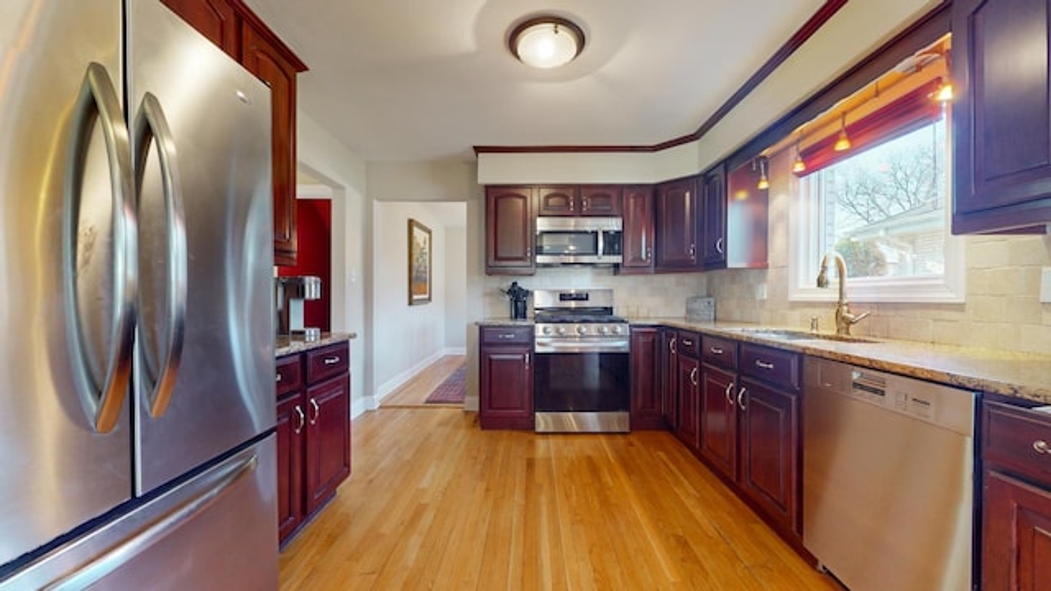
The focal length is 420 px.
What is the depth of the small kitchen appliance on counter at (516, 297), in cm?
393.2
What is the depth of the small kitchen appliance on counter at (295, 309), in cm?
223.0
